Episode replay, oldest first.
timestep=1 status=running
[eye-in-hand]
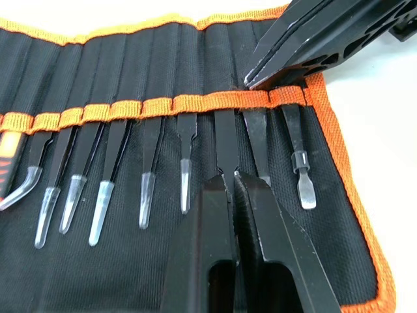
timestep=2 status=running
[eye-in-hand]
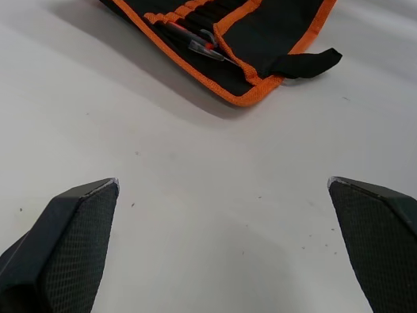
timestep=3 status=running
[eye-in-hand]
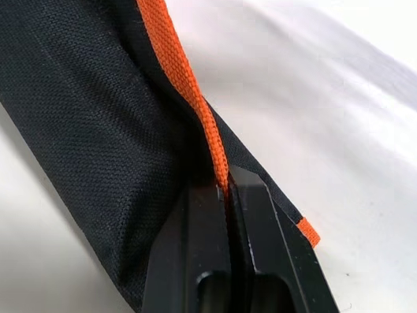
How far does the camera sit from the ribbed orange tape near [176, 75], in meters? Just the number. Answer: 0.087
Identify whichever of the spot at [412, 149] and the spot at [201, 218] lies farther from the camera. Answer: spot at [412, 149]
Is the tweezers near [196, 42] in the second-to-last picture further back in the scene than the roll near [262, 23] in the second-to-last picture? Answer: no
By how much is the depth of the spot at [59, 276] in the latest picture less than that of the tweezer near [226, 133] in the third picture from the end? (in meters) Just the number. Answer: 0.038
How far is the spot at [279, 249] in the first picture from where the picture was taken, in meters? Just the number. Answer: 0.061
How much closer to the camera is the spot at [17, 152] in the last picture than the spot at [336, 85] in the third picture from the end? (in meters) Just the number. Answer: 0.043
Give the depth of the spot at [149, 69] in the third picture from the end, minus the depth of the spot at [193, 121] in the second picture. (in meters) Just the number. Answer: -0.028
